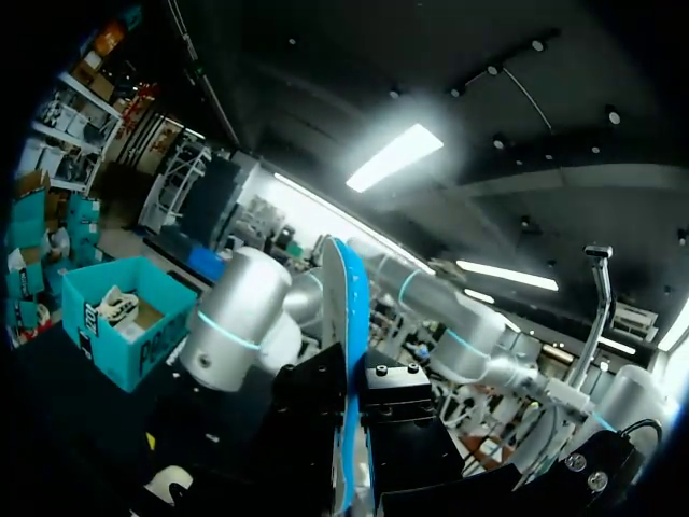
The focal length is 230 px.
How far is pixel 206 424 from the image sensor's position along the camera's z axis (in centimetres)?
20.1

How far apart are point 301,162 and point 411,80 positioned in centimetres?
348.2

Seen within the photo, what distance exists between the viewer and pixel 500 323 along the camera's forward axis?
43.6cm

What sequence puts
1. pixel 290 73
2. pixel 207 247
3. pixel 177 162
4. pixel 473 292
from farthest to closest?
pixel 473 292, pixel 177 162, pixel 290 73, pixel 207 247

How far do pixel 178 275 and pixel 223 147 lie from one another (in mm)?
4493

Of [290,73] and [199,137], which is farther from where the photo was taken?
[199,137]

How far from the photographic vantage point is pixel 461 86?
1.431m

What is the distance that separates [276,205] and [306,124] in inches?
82.96

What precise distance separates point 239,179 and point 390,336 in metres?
2.025

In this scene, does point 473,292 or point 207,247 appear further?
point 473,292

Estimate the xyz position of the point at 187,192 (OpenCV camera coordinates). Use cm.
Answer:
(-334.0, -149.5, 362.9)

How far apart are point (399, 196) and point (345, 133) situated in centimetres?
158.3

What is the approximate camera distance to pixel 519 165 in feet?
5.577

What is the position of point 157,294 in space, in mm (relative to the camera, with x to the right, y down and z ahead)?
(-702, 108, 603)

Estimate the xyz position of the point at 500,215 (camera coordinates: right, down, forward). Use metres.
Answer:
(2.320, -0.761, 2.928)

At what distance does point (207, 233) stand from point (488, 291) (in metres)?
5.914

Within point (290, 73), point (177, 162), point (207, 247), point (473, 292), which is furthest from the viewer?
point (473, 292)

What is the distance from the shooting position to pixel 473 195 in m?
2.649

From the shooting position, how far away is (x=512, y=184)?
6.244 feet

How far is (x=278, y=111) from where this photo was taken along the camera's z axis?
3.109 m

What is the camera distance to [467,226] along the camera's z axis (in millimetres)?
3691

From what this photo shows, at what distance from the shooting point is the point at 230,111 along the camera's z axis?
3.376 m

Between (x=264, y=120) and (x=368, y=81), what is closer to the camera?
(x=368, y=81)
